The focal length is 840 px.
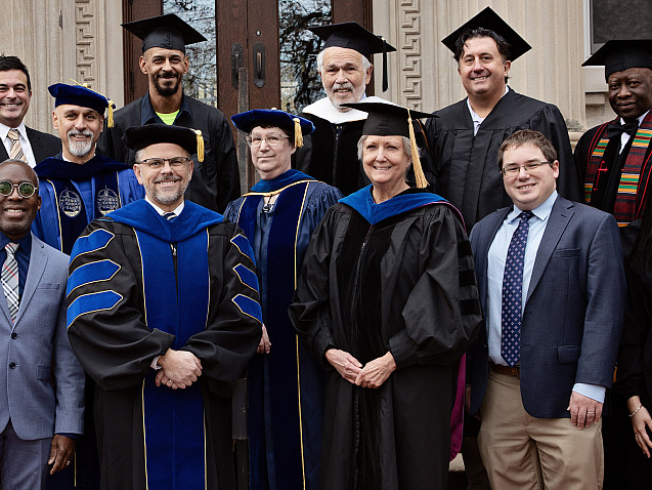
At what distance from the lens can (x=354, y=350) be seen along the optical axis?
3.21m

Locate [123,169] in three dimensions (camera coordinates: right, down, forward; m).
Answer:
(-0.96, -0.36, 3.92)

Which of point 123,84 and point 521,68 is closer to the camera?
point 521,68

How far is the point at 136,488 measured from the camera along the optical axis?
3.16m

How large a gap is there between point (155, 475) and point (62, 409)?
44 centimetres

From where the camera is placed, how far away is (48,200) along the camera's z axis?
370 centimetres

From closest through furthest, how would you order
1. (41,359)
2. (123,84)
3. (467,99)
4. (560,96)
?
(41,359) → (467,99) → (560,96) → (123,84)

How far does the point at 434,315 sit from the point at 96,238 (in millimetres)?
1327

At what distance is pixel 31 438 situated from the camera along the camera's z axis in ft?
10.3

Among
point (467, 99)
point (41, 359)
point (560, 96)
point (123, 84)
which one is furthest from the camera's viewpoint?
point (123, 84)

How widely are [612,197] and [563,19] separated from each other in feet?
7.35

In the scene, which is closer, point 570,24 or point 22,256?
point 22,256

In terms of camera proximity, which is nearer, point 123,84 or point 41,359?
point 41,359

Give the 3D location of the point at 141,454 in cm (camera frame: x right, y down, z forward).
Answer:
(-71, 80, 318)

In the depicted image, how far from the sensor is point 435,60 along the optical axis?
6948 mm

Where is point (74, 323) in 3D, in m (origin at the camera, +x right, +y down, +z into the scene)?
(-0.94, 0.29, 3.10)

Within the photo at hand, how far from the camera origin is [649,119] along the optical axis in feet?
13.3

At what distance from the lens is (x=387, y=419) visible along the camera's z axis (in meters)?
3.13

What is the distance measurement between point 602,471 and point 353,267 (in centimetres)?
120

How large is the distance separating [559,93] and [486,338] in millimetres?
2987

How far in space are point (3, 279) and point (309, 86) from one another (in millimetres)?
4320

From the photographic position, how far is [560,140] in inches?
157

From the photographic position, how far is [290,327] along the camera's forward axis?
3557 millimetres
